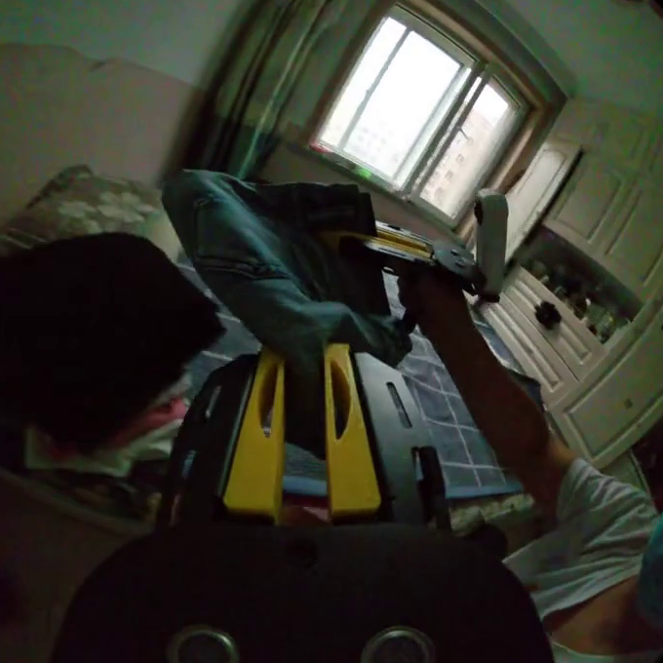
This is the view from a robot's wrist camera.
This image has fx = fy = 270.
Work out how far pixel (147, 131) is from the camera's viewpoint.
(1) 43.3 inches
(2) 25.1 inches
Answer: 1
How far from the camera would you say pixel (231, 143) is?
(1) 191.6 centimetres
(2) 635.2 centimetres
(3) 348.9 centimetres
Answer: 1
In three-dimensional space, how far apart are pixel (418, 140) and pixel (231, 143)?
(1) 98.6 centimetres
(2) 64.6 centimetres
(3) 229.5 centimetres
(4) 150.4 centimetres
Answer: 3
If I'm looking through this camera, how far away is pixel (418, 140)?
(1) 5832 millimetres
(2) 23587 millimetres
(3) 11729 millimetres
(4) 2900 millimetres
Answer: 4
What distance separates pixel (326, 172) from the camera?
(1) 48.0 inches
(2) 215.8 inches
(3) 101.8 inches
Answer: 3
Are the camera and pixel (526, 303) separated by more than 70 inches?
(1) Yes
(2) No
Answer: 1
